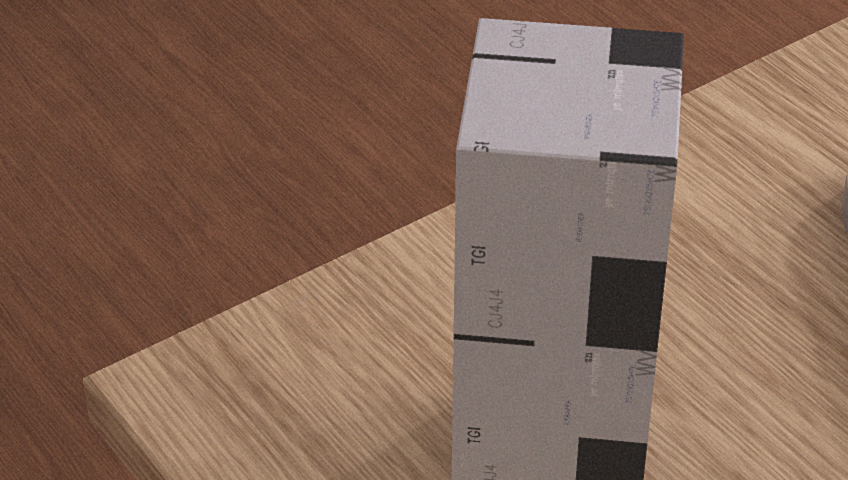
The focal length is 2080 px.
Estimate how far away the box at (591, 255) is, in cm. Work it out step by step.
True span ≈ 7.0 cm
Edges: (455, 248), (666, 259)
Span in the image = √((666 - 455)² + (259 - 248)²) = 211 px
Distance = focal length · true span / span in the image = 2080 · 7.0 / 211 = 69.0 cm
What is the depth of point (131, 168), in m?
1.97
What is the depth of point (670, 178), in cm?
66.9
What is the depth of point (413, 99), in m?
2.04
